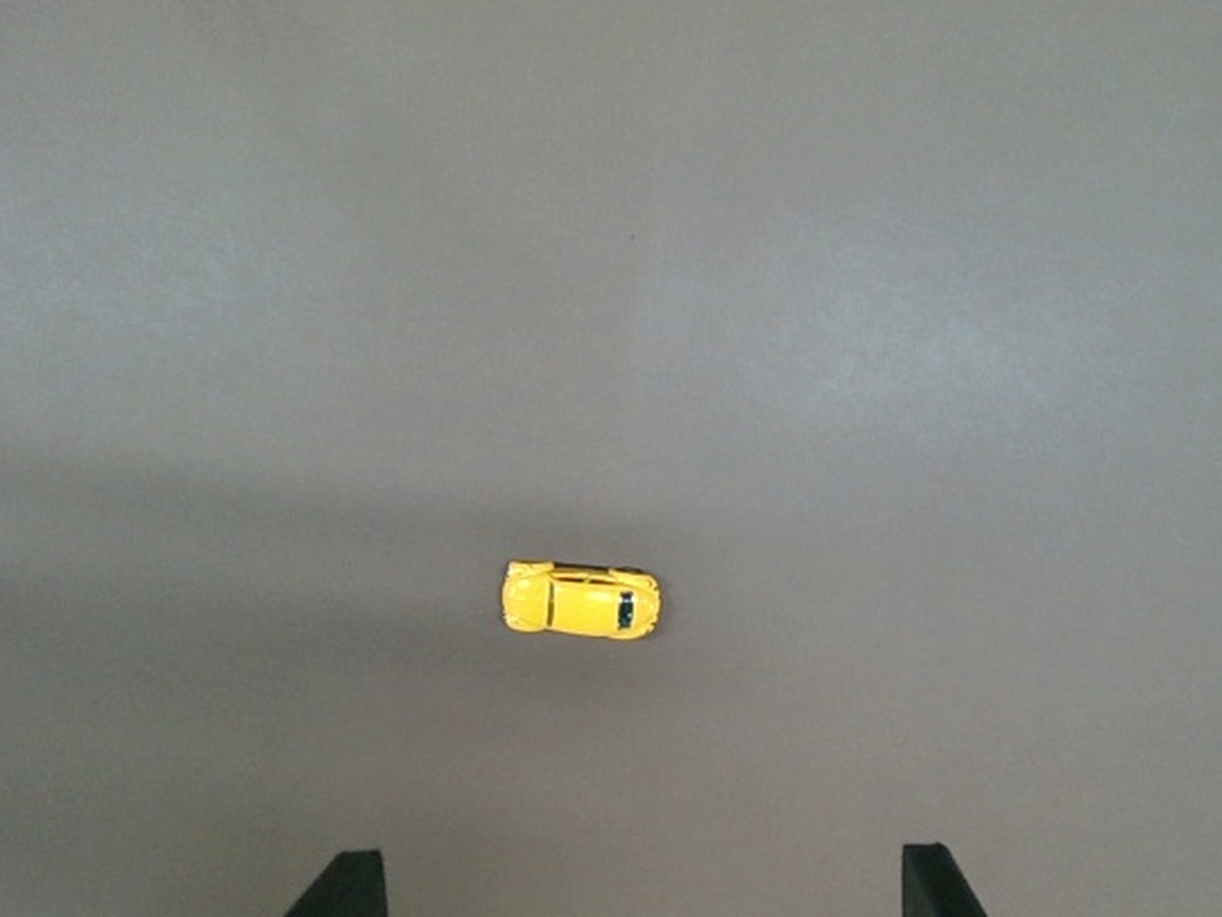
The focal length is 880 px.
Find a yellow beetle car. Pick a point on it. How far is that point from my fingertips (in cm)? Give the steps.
Where the fingertips would meet: pixel (647, 859), depth ≈ 16.4 cm
Yellow beetle car: pixel (580, 603), depth ≈ 57.8 cm
Forward = object depth - fingertip depth = 57.8 - 16.4 = 41.4 cm
Right of the fingertips ≈ -7.1 cm
Down from the fingertips ≈ -1.8 cm
Straight-line distance = √(forward² + right² + down²) = √(41.4² + (-7.1)² + (-1.8)²) = 42.0 cm
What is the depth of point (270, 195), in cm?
57.9
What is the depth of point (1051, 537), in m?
0.588
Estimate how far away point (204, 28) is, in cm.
56.6
